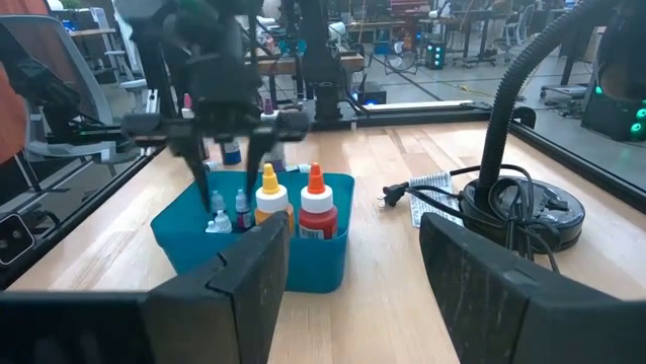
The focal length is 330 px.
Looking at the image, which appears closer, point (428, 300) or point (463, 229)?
point (463, 229)

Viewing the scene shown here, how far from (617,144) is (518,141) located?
2.901 metres

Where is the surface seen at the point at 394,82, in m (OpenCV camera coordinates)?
(0.842, -1.167, 3.873)

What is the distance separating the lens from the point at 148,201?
481 mm

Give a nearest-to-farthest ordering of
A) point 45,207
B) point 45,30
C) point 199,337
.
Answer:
point 199,337 → point 45,207 → point 45,30

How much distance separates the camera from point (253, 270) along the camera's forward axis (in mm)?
70

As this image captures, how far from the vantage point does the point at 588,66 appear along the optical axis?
4.217 m

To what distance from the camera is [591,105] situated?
2.987 meters

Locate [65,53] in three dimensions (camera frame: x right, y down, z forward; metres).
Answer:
(-0.919, -0.459, 1.171)

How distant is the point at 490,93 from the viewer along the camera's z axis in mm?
3378

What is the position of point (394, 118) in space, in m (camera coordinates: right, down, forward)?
(0.161, -0.143, 0.742)

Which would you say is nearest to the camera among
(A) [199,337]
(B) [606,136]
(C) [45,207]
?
(A) [199,337]

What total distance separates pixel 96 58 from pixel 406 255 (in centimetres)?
504.5

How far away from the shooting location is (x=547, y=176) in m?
0.488

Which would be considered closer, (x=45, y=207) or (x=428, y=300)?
(x=428, y=300)

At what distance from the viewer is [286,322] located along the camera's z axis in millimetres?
276

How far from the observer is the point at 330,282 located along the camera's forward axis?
29.6 centimetres

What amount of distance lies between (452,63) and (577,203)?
4.265 m

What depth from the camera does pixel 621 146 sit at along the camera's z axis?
2.619 metres

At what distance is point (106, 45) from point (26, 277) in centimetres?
481.3

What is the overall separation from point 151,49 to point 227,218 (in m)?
0.418

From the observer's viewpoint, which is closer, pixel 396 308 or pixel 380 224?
pixel 396 308

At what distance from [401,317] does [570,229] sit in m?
0.203
